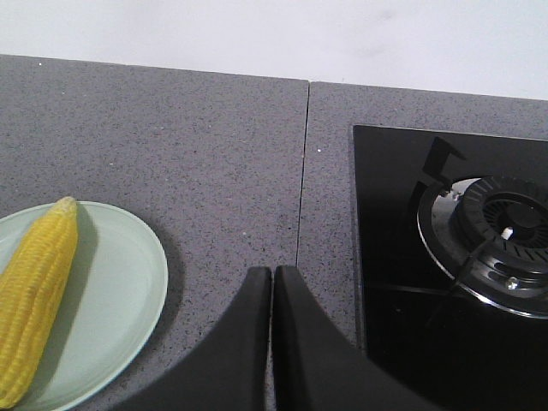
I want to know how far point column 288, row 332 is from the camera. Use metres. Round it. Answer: ~0.08 m
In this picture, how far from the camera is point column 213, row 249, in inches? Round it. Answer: ~16 in
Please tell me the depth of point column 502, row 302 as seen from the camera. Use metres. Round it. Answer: ~0.37 m
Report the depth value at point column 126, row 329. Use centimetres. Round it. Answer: ~33 cm
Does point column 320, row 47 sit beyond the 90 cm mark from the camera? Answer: nope
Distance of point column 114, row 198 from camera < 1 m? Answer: yep
